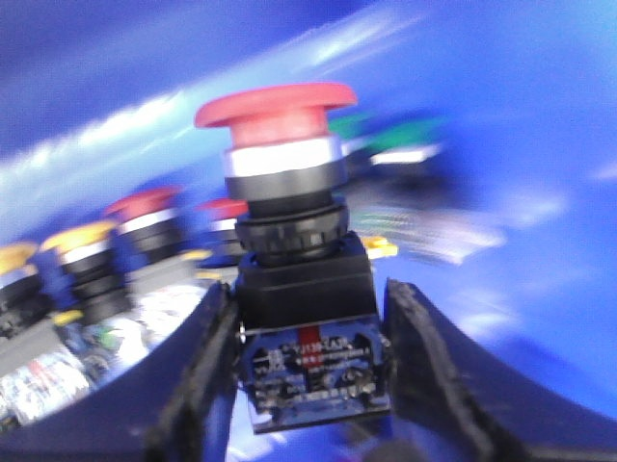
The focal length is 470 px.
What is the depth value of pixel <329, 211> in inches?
4.3 inches
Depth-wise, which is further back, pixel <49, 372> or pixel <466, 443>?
pixel <49, 372>
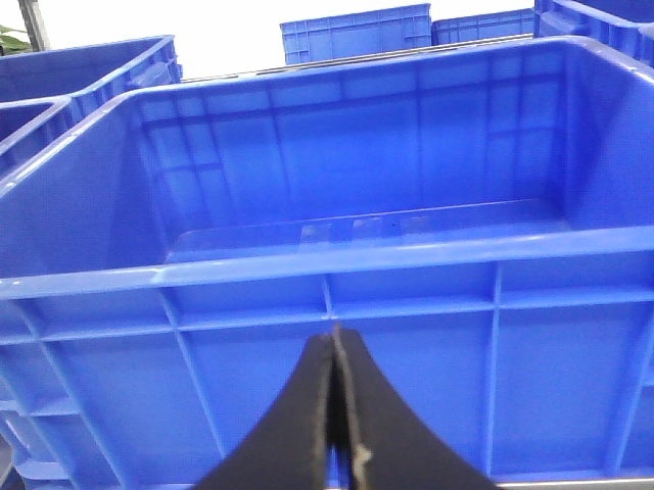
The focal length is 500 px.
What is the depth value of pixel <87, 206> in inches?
15.2 inches
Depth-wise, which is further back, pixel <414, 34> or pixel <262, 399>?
pixel <414, 34>
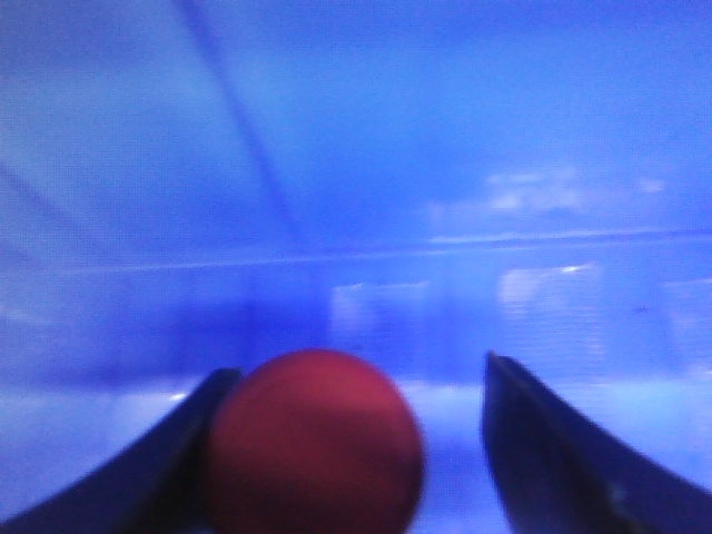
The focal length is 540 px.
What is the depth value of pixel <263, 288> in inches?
6.9 inches
